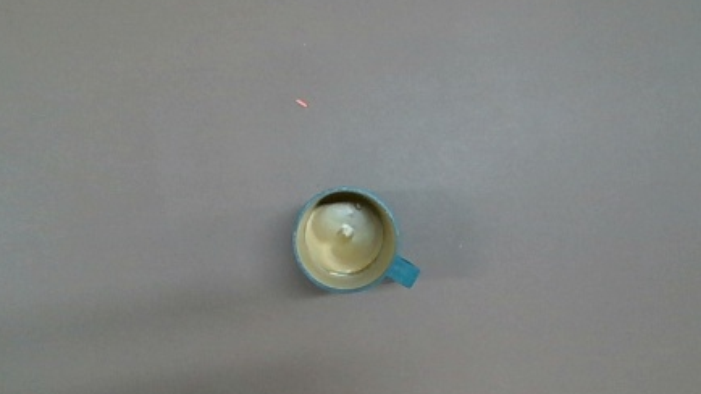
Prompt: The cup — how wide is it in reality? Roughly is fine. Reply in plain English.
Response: Probably around 94 millimetres.

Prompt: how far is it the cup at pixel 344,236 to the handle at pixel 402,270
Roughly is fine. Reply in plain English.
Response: Roughly 62 millimetres.

